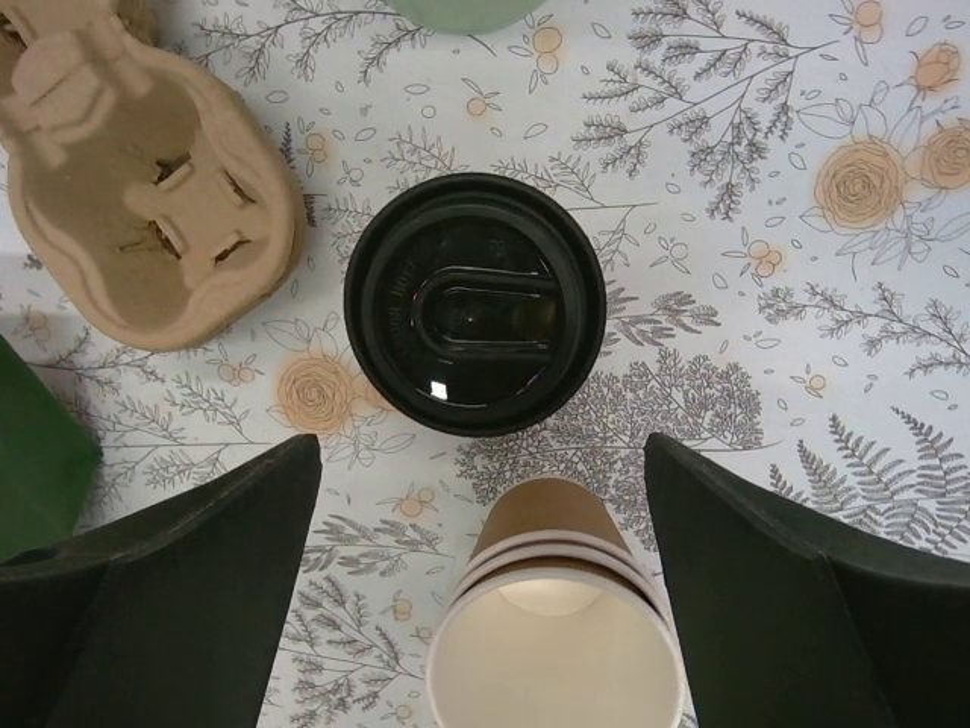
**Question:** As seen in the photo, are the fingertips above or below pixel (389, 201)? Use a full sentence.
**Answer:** In the photo, the fingertips are below pixel (389, 201).

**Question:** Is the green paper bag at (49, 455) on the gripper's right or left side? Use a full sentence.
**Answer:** For alignment with the green paper bag at (49, 455), the direction of travel is left.

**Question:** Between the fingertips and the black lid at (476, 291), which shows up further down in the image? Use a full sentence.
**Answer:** In the image, the fingertips appear further down.

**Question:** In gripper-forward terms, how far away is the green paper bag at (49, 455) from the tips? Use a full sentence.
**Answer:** In the pointing direction, the distance still to close between the jaws and the green paper bag at (49, 455) is 6.6 cm.

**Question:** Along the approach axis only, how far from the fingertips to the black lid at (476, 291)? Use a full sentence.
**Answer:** Along where the gripper points, the separation between its tips and the black lid at (476, 291) is 5.9 cm.

